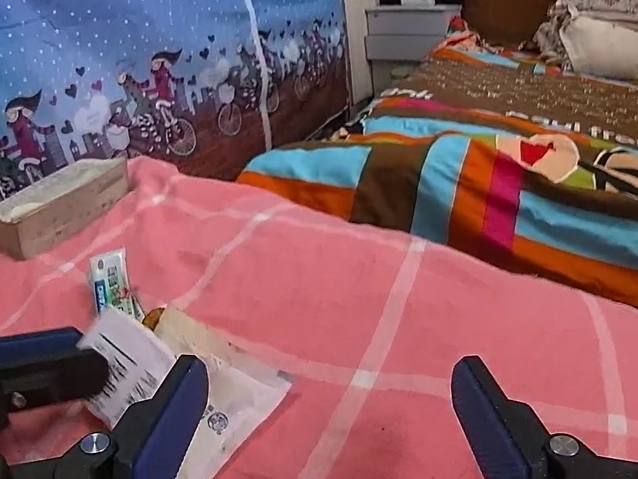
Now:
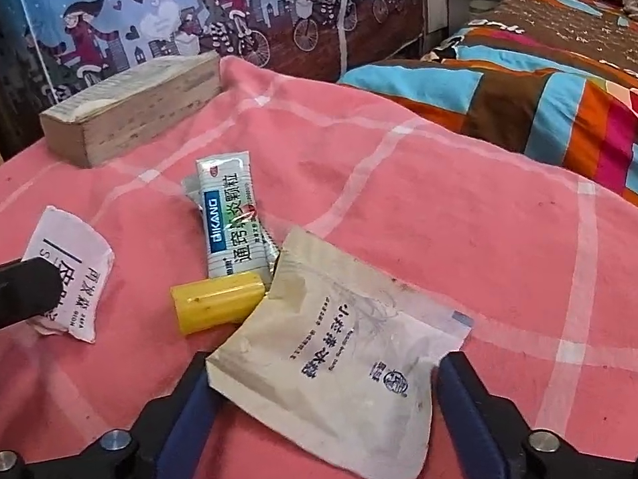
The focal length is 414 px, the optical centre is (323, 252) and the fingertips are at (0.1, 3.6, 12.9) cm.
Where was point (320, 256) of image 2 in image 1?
[176, 325]
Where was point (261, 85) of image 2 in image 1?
[159, 185]
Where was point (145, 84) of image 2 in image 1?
[66, 188]
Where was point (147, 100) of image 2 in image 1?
[67, 202]
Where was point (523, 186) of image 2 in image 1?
[350, 252]
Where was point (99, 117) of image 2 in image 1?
[29, 218]
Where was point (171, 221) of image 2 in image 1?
[79, 302]
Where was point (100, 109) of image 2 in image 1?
[30, 212]
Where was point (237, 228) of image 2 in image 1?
[116, 306]
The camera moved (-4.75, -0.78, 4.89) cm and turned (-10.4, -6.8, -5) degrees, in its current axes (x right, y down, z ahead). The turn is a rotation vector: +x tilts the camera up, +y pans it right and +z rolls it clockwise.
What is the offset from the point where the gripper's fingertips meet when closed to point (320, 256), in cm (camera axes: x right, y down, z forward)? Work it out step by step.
Same point in image 1: (176, 325)
Lens distortion: too large to triangulate
Estimated depth ≈ 13.9 cm
Right of the camera = (x - centre x) × depth / focal length = (320 - 323) × 13.9 / 414 = -0.1 cm
Down from the camera = (y - centre y) × depth / focal length = (256 - 252) × 13.9 / 414 = 0.1 cm
Offset = (right, down, depth) - fingertips = (-0.1, 0.1, 13.9) - (0.1, 3.6, 12.9) = (-0.2, -3.5, 1.0) cm
Between the fingers? no
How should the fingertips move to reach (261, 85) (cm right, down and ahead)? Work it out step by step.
Same point in image 1: (159, 185)
Lens distortion: too large to triangulate
Estimated depth ≈ 27.3 cm
Right of the camera ≈ -4.4 cm
Down from the camera ≈ -11.7 cm
Offset = (right, down, depth) - fingertips = (-4.4, -11.7, 27.3) - (0.1, 3.6, 12.9) = (-4.5, -15.3, 14.4) cm
Between the fingers? no
